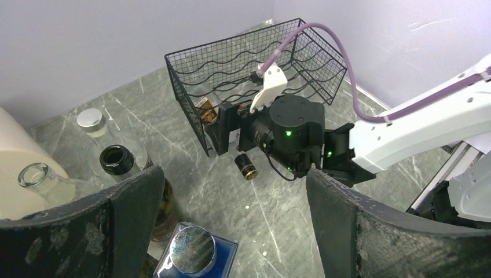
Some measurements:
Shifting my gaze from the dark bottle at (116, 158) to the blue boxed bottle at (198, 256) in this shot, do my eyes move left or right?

Right.

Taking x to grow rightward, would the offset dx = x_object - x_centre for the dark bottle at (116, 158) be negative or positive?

Negative.

